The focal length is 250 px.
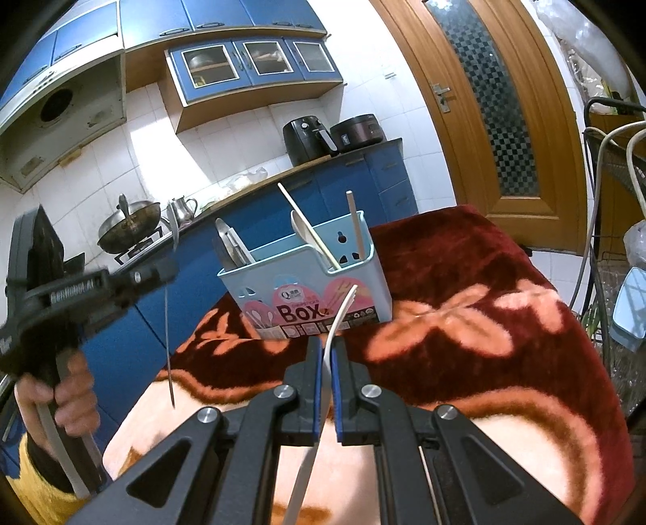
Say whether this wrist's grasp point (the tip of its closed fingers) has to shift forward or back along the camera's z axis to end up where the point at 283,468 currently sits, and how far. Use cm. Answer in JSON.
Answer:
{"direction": "forward", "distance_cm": 2.1}

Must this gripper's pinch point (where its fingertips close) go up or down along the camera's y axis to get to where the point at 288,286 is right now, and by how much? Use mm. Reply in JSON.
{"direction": "up", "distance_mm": 30}

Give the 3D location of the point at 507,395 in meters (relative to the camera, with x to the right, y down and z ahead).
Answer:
(0.131, 0.082, 0.127)

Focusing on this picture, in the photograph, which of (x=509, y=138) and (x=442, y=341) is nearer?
(x=442, y=341)

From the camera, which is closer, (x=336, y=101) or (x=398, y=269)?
(x=398, y=269)

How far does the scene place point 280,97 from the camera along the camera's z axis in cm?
122.4

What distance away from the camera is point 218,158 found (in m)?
1.180

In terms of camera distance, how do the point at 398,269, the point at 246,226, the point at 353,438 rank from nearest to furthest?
the point at 353,438 → the point at 398,269 → the point at 246,226

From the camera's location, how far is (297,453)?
0.160 metres

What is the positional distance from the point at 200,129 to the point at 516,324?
1541mm

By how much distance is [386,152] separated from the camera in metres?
1.302

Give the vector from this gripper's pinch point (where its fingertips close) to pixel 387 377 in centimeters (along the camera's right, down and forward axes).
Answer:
(5.3, 4.7, 6.7)

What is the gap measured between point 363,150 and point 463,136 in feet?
1.977

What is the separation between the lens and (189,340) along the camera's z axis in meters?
0.427

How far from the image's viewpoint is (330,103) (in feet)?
4.900

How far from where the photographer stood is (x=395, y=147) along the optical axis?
135.7 cm

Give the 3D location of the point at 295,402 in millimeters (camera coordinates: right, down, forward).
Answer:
(-10, 42, 78)

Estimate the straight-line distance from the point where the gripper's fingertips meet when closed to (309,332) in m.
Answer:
0.173

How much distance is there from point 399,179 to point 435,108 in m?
0.524

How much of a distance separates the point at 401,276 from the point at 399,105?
142.4 cm

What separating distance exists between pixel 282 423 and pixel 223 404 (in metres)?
0.216

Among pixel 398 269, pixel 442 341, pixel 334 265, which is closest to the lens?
pixel 442 341

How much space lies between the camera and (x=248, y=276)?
0.908ft

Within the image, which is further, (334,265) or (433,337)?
(334,265)

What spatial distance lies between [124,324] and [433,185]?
1.728m

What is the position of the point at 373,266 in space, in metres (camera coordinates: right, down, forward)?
(0.051, -0.014, 0.248)

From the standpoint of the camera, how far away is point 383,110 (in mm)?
1291
